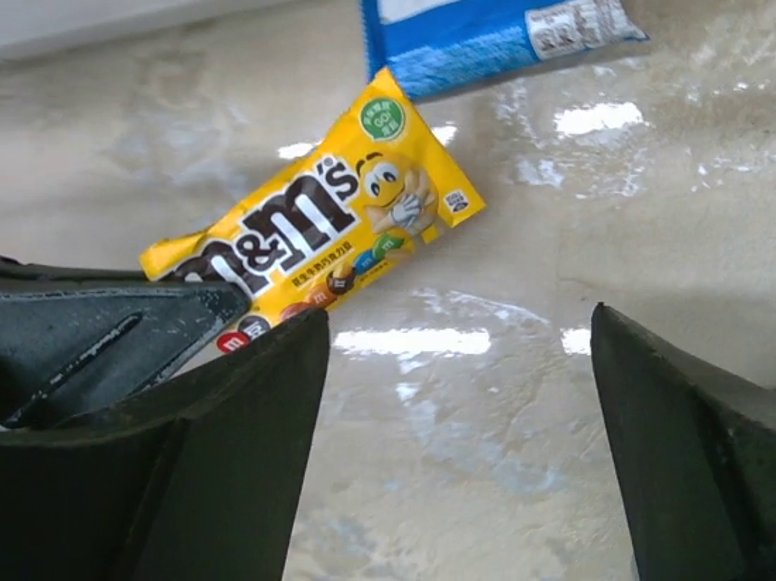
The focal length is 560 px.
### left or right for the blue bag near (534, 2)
right

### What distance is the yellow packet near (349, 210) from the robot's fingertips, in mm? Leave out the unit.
74

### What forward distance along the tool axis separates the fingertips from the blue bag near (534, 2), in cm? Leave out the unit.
12.9

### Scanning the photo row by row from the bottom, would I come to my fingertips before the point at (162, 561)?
no

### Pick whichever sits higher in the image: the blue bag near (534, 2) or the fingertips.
the blue bag near (534, 2)

